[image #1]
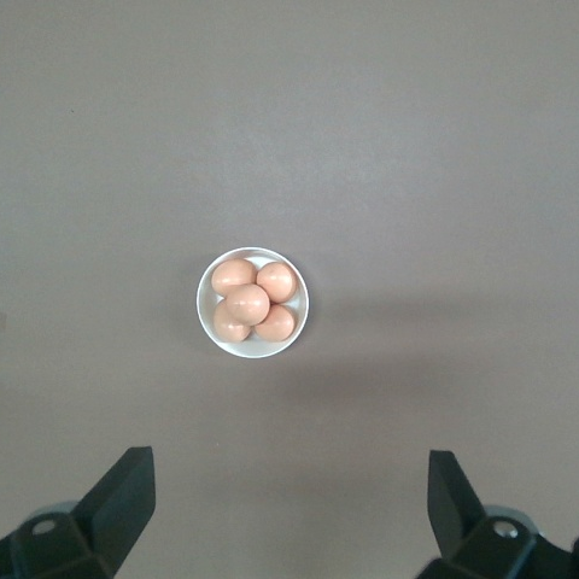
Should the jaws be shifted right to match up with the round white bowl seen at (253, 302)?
No.
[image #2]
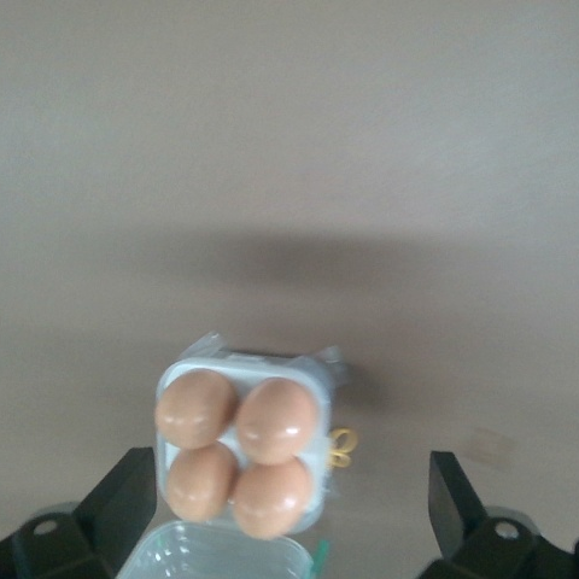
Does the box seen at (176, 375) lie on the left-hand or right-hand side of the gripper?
Left.
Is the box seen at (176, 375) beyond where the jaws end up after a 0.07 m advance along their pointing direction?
Yes.
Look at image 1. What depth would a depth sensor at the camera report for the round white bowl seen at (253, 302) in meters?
Roughly 0.469 m.
